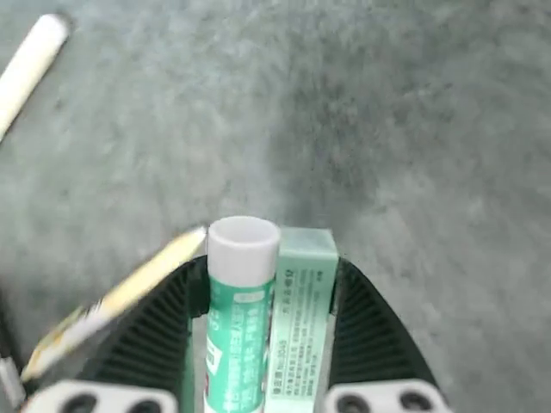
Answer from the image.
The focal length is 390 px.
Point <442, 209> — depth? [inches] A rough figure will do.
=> about 7 in
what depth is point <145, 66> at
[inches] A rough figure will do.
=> about 7 in
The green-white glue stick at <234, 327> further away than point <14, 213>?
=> no
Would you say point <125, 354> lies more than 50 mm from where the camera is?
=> yes
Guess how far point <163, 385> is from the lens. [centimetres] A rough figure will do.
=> about 8 cm
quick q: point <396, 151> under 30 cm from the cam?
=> yes
